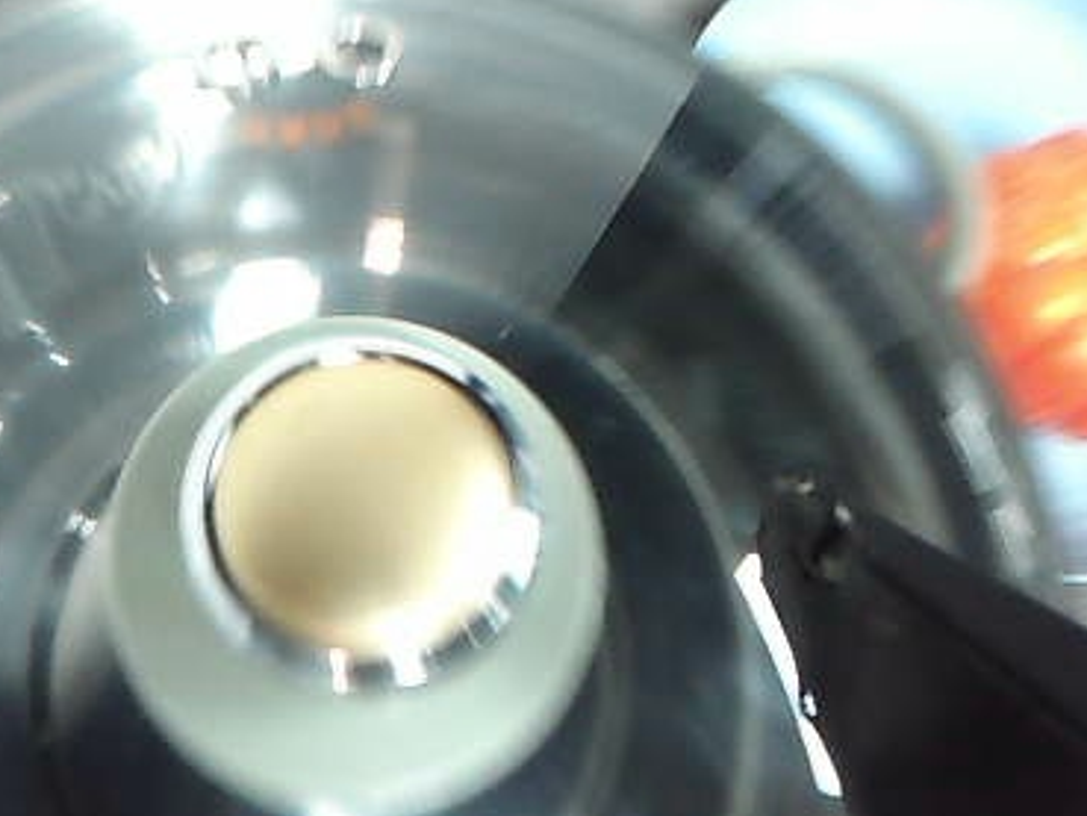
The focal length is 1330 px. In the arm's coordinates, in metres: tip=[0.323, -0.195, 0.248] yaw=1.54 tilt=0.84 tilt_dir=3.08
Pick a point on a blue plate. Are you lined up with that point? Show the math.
Blue plate: pixel (1014, 27)
Going straight down, the gripper lands at: (376, 666)
Gap right in the picture: about 0.213 m
Gap up in the picture: about 0.237 m
Picture right, in the arm's axes = (cos(yaw), sin(yaw)) = (cos(1.54), sin(1.54)) = (0.031, 1.000)
Picture up, in the arm's axes = (-sin(yaw), cos(yaw)) = (-1.000, 0.031)
Move = gap right * picture right + gap up * picture up = 0.213 * (0.031, 1.000) + 0.237 * (-1.000, 0.031) = (-0.230, 0.220) m
New position = tip + move = (0.323, -0.195) + (-0.230, 0.220) = (0.093, 0.025) m
Length of the move = sqrt((-0.230)^2 + 0.220^2) = 0.318 m
Lined up (within 0.02 m)? 0.318 >= 0.02, so no
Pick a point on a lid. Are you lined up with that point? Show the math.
Lid: pixel (378, 328)
Going straight down, the gripper lands at: (376, 666)
Gap right in the picture: about 0.000 m
Gap up in the picture: about 0.045 m
Picture right, in the arm's axes = (cos(yaw), sin(yaw)) = (cos(1.54), sin(1.54)) = (0.031, 1.000)
Picture up, in the arm's axes = (-sin(yaw), cos(yaw)) = (-1.000, 0.031)
Move = gap right * picture right + gap up * picture up = 0.000 * (0.031, 1.000) + 0.045 * (-1.000, 0.031) = (-0.045, 0.001) m
New position = tip + move = (0.323, -0.195) + (-0.045, 0.001) = (0.278, -0.194) m
Length of the move = sqrt((-0.045)^2 + 0.001^2) = 0.045 m
Lined up (within 0.02 m)? 0.045 >= 0.02, so no
